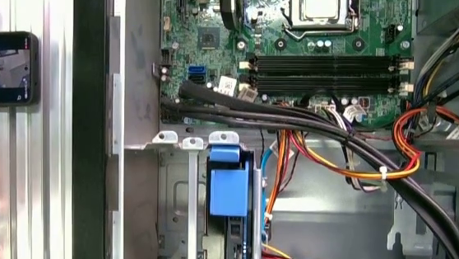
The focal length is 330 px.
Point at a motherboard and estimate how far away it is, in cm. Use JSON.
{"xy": [303, 27], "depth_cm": 31.8}
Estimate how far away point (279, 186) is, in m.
0.274
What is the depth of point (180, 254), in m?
0.336
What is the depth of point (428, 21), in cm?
30.1
